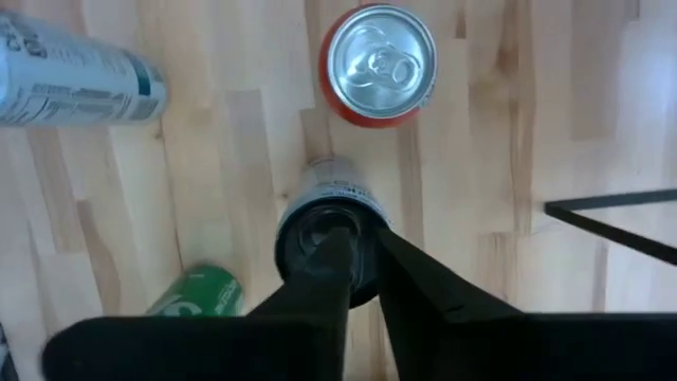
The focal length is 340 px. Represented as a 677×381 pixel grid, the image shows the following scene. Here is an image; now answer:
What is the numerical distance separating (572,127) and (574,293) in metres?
0.160

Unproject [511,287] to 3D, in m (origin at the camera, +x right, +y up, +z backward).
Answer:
(0.168, -0.096, -0.327)

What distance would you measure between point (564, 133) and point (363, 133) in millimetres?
178

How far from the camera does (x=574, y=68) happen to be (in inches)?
11.39

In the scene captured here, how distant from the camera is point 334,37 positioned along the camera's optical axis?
166mm

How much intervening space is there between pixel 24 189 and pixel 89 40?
18.8cm

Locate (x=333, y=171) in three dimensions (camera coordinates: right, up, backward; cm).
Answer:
(-0.2, 1.0, -22.3)

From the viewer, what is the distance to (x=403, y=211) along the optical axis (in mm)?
311

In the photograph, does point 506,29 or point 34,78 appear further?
point 506,29

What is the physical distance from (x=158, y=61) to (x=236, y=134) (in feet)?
0.283

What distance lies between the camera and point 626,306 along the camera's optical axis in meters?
0.333

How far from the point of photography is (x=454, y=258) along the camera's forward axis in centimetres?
32.1

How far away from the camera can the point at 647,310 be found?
0.333 meters

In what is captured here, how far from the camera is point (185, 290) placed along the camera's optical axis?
0.263m

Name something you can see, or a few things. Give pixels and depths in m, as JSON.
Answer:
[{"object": "dark can", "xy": [302, 227], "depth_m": 0.152}]

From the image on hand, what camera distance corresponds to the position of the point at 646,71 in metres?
0.290

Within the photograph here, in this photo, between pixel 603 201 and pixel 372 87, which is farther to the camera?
pixel 603 201

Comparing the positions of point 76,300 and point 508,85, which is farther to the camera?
point 76,300
